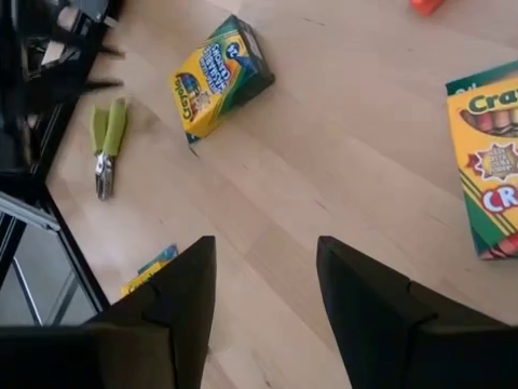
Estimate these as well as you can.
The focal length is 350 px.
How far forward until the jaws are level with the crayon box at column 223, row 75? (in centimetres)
roughly 25.2 centimetres
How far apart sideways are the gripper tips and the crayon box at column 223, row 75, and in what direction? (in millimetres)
left by 24 millimetres
